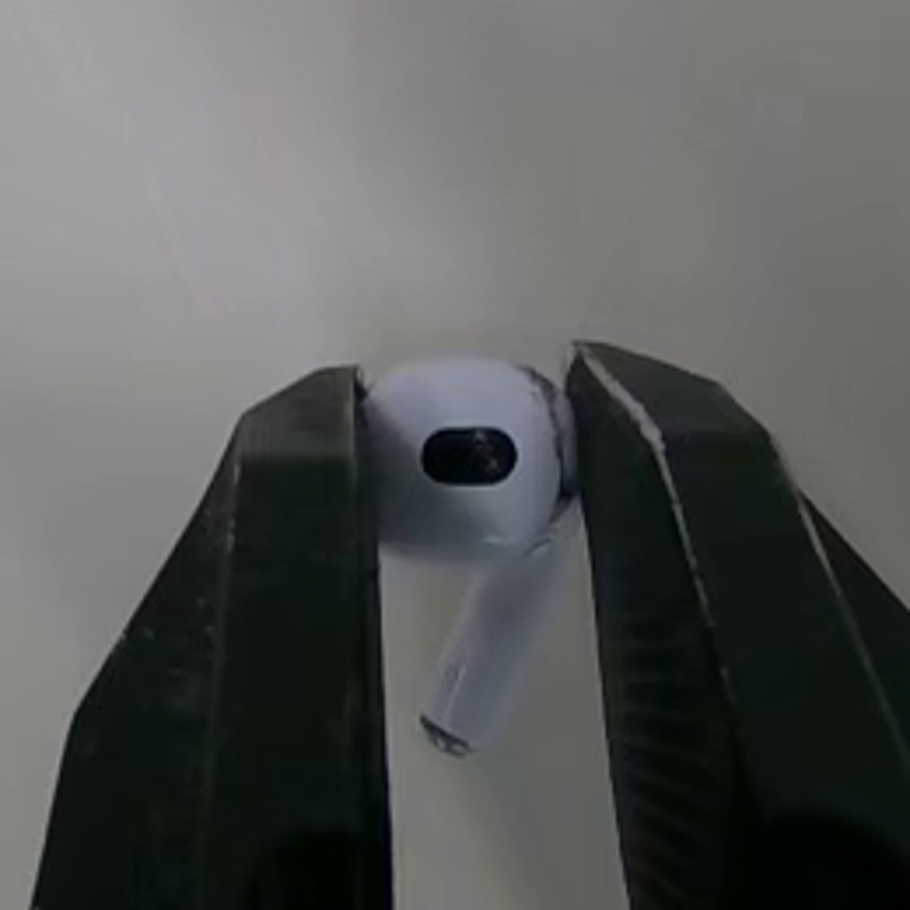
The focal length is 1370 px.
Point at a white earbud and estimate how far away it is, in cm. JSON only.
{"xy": [474, 456], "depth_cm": 9.7}
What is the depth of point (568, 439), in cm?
9.8
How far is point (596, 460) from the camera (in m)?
0.091
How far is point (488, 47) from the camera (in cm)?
10.8
